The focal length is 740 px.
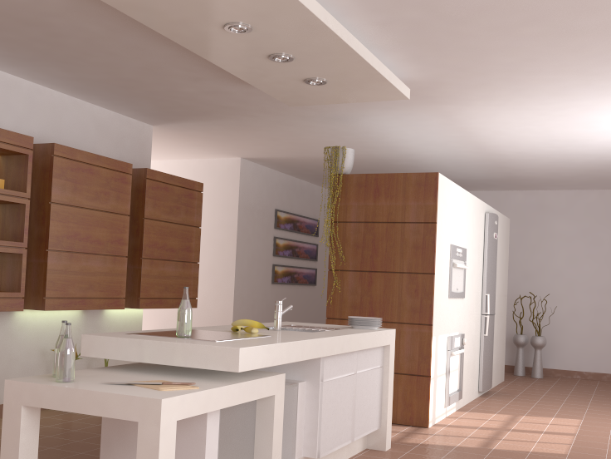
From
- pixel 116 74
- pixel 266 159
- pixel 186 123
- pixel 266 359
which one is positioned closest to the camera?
pixel 266 359

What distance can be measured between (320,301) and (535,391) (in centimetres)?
358

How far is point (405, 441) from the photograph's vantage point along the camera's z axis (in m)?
5.14

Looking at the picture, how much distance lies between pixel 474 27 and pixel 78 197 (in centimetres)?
313

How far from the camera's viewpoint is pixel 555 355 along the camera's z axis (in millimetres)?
9769

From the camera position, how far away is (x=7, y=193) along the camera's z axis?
4903mm

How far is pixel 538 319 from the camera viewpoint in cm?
990

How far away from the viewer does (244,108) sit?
613 cm

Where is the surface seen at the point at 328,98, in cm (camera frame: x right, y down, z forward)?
(16, -90, 513)

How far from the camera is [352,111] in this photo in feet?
19.9

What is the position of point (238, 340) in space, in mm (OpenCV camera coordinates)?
(-308, 511, 3374)

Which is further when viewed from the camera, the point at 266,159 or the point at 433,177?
the point at 266,159

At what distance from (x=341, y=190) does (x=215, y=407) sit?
3463mm

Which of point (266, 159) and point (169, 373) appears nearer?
point (169, 373)

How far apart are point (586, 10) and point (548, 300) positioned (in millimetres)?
6750

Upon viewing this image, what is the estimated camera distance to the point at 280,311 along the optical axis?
4.23 metres

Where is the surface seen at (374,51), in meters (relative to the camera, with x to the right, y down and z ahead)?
(0.42, -1.08, 4.52)

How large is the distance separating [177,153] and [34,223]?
3.28 metres

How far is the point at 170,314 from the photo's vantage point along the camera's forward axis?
8749 millimetres

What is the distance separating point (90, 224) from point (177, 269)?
1.24 meters

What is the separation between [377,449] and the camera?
481cm

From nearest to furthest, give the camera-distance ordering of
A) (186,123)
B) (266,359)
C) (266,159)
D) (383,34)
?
(266,359) → (383,34) → (186,123) → (266,159)

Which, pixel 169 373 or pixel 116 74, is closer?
pixel 169 373
